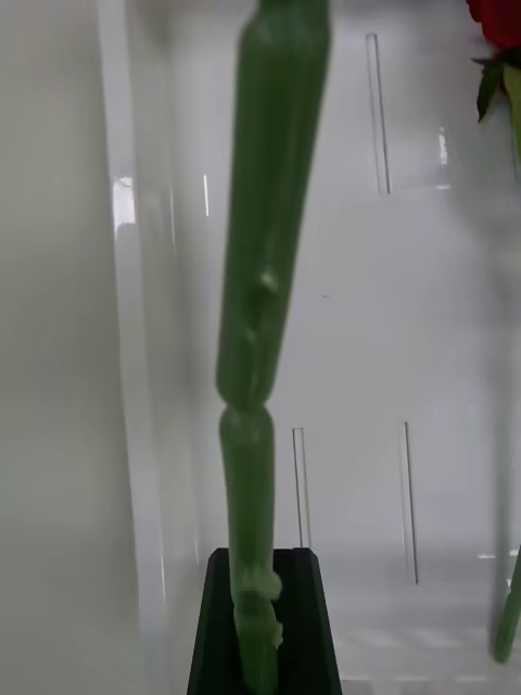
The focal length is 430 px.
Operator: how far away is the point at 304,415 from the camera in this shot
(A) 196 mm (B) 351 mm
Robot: (A) 196 mm
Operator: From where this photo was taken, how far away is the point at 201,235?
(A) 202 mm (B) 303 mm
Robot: (A) 202 mm
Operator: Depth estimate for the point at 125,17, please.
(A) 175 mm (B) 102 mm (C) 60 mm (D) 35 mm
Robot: (A) 175 mm
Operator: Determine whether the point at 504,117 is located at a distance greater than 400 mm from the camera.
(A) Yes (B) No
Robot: (B) No
